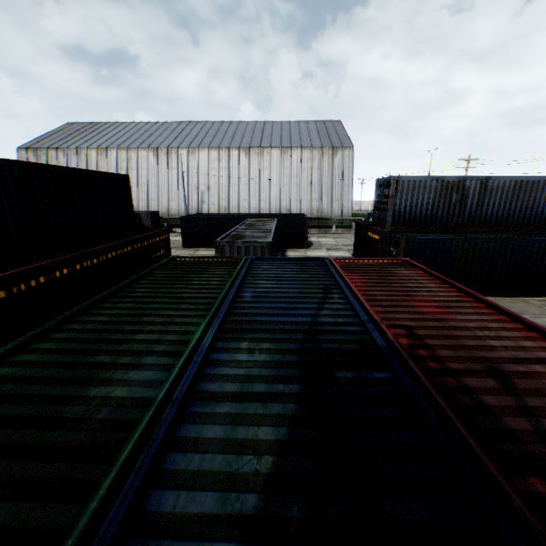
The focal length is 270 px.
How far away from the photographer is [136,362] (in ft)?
11.6

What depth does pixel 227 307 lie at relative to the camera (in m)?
5.02

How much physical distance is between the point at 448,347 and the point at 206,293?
4.55 metres

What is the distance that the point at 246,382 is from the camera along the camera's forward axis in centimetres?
317

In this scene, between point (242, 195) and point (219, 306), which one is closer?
point (219, 306)

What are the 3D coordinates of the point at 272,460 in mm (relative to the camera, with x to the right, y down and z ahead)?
(-3, 1525, 2223)

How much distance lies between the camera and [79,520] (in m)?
1.71

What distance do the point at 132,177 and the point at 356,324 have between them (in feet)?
141

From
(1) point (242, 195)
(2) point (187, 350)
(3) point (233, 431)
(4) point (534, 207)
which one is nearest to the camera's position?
(3) point (233, 431)

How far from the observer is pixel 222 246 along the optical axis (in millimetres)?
12328

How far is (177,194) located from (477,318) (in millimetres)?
39696

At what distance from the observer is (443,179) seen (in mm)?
14859

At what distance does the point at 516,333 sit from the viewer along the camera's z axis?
14.1 feet

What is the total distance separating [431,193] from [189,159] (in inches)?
1305

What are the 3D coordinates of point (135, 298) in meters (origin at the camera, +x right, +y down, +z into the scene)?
(-2.91, 0.53, 5.76)

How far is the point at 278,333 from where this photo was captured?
431 cm

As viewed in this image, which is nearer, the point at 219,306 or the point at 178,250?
the point at 219,306

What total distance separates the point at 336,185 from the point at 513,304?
28575 millimetres

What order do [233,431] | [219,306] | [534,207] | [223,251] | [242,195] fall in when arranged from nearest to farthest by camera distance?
[233,431] → [219,306] → [223,251] → [534,207] → [242,195]

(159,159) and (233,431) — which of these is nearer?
(233,431)

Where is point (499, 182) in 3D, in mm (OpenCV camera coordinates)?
(12290, -4930, 14812)

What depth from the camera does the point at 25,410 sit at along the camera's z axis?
2727mm

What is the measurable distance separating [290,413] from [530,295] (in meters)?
17.1
